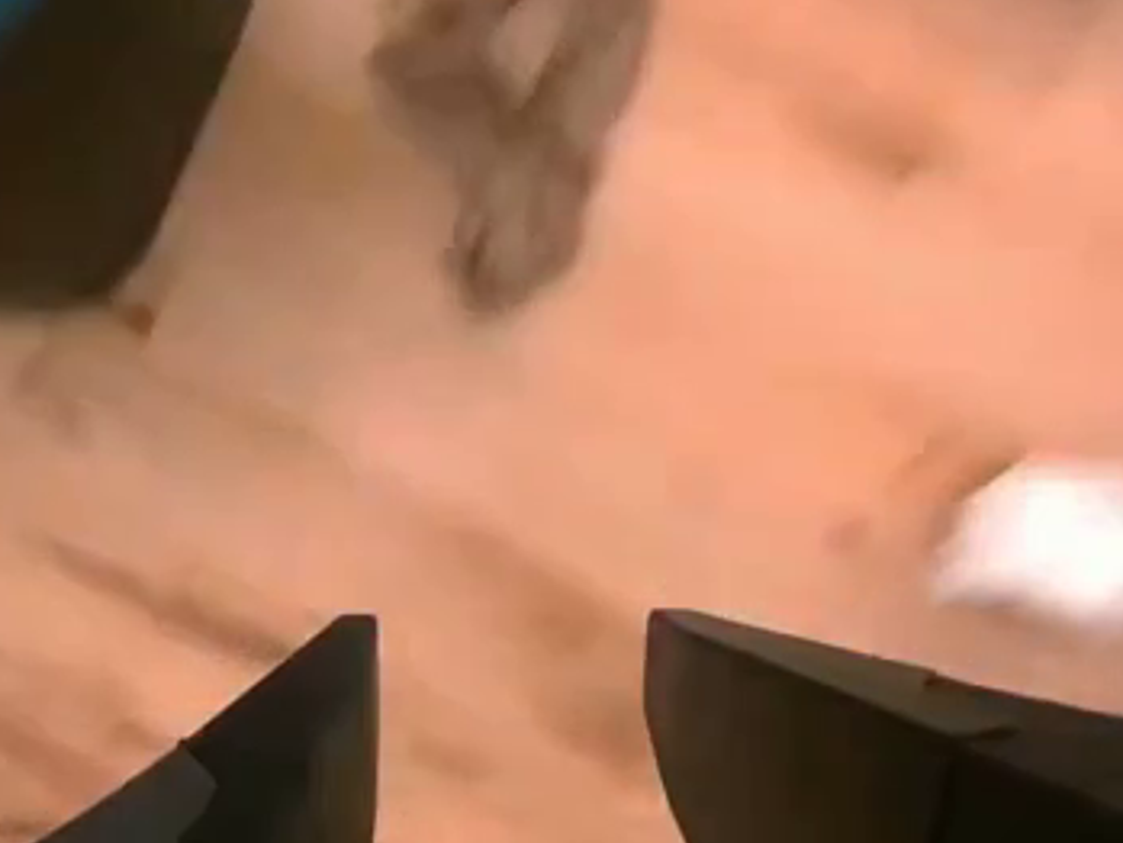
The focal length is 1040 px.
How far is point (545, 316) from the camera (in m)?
0.295
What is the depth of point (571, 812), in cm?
29.7
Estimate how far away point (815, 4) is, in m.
0.284
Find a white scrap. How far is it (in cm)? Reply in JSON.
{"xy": [1085, 545], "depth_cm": 26.3}
